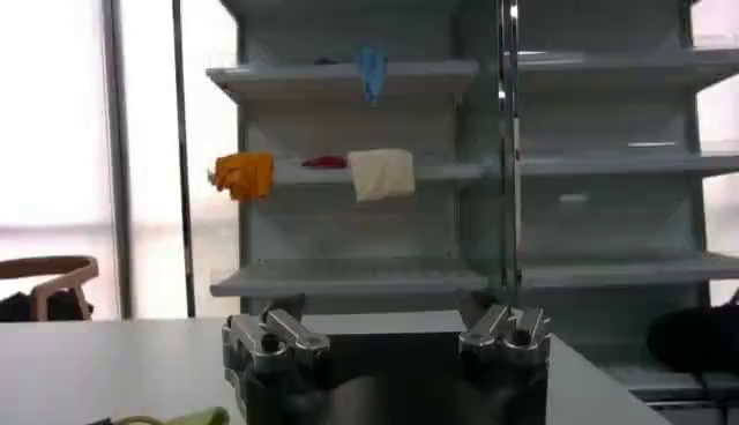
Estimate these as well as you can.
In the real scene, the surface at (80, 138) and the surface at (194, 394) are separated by 1.98 metres, point to point.
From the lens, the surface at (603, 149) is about 1.54 metres away.
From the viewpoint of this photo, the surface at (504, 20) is 1.08 metres away.
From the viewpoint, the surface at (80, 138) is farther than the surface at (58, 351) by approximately 1.29 metres.
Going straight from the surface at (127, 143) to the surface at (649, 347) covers 2.41 metres.
